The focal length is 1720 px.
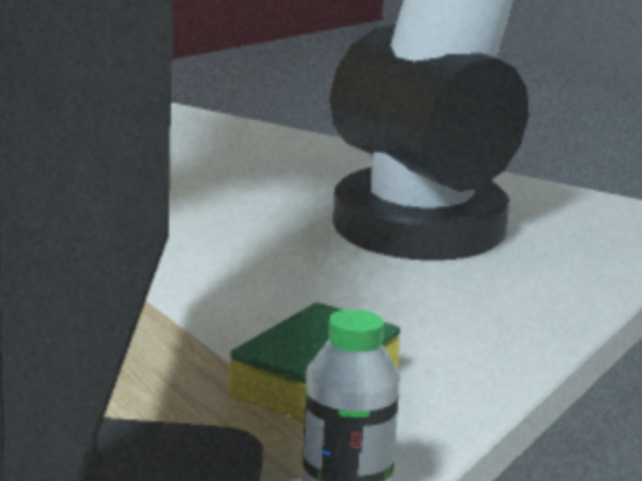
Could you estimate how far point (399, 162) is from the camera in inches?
53.30

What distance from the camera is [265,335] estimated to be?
3.700ft

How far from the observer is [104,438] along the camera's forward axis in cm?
103.0

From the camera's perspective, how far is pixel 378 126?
1.345 metres

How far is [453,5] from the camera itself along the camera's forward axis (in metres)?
1.319

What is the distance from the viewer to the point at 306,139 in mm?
1623

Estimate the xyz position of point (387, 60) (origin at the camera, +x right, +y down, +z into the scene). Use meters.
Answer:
(0.051, -0.139, 1.348)

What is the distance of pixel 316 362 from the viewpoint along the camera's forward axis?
0.978 m

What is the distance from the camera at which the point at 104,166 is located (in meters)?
0.867

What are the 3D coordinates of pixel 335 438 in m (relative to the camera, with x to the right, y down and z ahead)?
(0.008, 0.111, 0.973)

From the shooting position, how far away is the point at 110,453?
1.014 m
